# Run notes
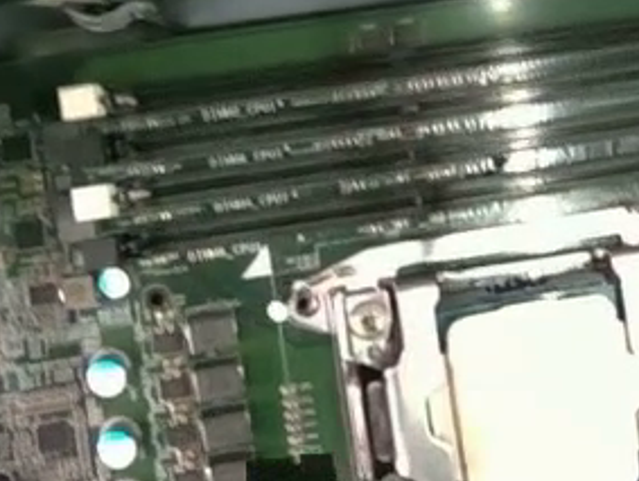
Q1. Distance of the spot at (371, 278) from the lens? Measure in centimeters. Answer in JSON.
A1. {"value_cm": 20.1}

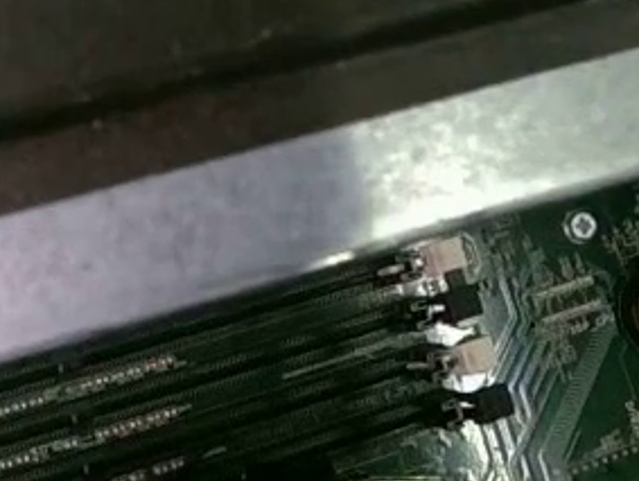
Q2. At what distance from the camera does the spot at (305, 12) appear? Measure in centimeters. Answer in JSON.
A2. {"value_cm": 4.4}

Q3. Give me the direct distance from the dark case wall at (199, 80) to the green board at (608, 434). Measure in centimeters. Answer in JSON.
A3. {"value_cm": 18.6}

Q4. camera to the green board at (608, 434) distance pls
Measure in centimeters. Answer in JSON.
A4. {"value_cm": 20.9}

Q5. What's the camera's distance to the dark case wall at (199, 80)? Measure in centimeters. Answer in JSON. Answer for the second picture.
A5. {"value_cm": 4.3}

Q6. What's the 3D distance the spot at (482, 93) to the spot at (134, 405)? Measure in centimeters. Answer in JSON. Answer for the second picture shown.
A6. {"value_cm": 15.1}

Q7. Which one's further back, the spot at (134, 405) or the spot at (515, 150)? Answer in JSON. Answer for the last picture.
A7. {"value": "spot at (134, 405)"}

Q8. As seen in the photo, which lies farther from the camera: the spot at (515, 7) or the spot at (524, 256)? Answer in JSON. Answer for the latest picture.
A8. {"value": "spot at (524, 256)"}

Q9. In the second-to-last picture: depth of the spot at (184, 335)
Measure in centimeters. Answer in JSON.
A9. {"value_cm": 19.4}

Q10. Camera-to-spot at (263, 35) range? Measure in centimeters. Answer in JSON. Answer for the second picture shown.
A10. {"value_cm": 4.3}

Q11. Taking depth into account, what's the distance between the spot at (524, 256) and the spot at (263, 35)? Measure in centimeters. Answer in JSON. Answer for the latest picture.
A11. {"value_cm": 17.3}

